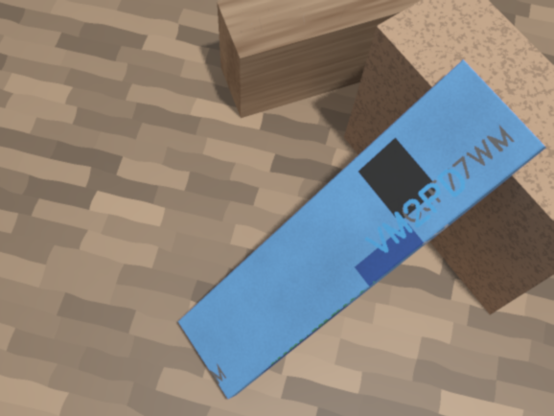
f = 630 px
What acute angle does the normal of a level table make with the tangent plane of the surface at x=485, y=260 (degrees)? 0 deg
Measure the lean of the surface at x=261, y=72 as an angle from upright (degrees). 0 deg
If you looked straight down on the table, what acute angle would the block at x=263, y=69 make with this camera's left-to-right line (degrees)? 20 deg
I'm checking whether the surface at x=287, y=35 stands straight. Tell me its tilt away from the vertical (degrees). 90 deg
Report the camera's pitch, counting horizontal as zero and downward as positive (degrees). 67 deg
